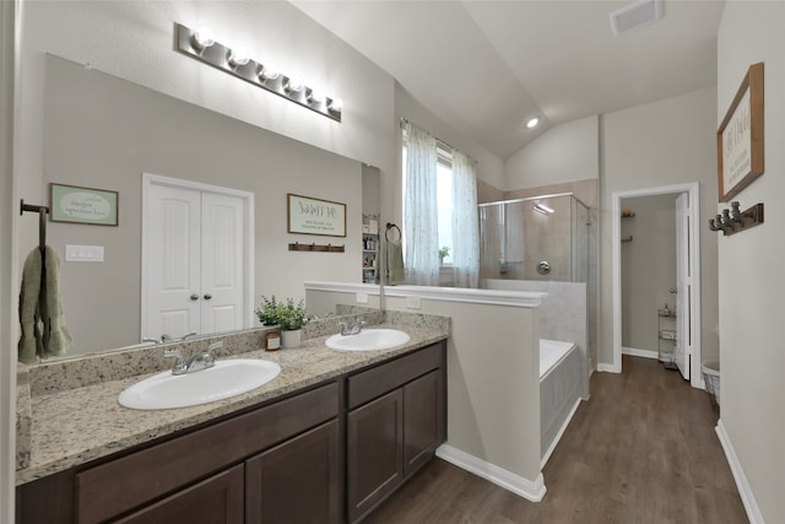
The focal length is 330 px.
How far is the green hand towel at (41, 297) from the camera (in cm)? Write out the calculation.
Edge pixels: (38, 245), (38, 360)
Real size ≈ 31.2 cm
Apparent size = 360 − 245 = 115 px
Depth = focal length × real size / apparent size = 330 × 31.2 / 115 = 89.5 cm
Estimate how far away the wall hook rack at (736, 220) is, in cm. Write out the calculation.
Edge pixels: (708, 227), (764, 207)
Real size ≈ 31.8 cm
Apparent size = √((764 − 708)² + (227 − 207)²) = 59 px
Depth = focal length × real size / apparent size = 330 × 31.8 / 59 = 177.9 cm
